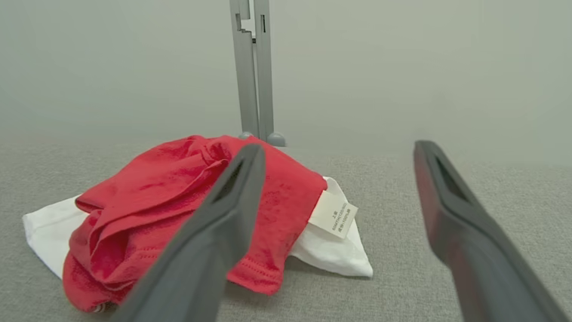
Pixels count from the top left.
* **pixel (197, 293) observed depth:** 7.2cm
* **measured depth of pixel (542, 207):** 36.5cm
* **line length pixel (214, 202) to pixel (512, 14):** 76.9cm
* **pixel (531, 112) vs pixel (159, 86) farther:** pixel (159, 86)
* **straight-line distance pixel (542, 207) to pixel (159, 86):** 76.3cm
